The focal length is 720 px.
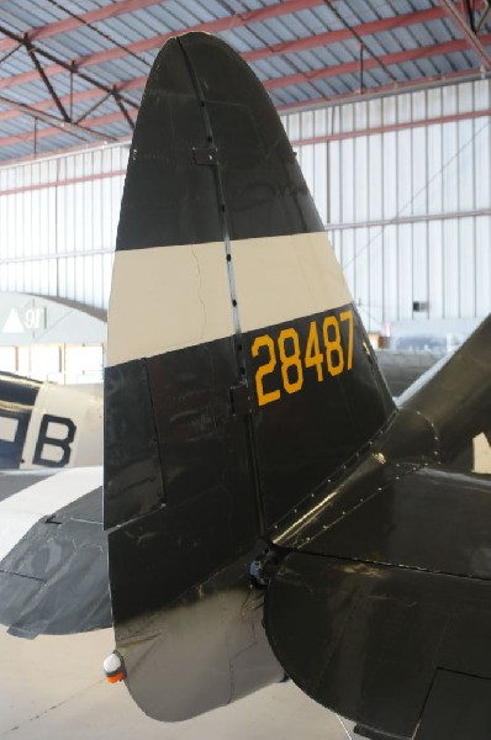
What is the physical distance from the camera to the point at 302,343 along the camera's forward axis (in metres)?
2.32

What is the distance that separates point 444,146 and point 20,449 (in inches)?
505

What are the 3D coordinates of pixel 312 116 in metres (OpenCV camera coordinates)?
(1.57, -5.94, 16.89)

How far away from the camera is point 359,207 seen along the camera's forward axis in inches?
643

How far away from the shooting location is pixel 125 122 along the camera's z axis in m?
17.8

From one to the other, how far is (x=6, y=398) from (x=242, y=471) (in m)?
3.66

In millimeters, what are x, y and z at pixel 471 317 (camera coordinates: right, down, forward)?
(4689, -1086, 14938)

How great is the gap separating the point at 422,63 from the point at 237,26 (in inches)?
156

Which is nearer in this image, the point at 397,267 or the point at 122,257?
the point at 122,257

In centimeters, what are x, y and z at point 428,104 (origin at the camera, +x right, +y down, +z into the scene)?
(393, -571, 1548)

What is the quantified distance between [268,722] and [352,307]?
193 centimetres

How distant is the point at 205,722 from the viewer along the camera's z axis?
127 inches

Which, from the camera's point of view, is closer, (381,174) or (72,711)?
(72,711)

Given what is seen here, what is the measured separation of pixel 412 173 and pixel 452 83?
261 cm

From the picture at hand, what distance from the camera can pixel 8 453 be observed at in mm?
5246

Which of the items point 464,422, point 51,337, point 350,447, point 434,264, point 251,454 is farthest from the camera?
point 51,337

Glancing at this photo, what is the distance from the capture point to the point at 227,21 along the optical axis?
489 inches

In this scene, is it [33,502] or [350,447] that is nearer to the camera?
[350,447]

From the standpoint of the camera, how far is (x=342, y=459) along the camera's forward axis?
244cm

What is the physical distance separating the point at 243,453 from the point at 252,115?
1.04 m

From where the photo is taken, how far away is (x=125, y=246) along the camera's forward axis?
177 cm

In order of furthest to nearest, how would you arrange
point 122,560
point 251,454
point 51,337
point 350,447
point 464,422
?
point 51,337, point 464,422, point 350,447, point 251,454, point 122,560

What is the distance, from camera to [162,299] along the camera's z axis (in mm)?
1840
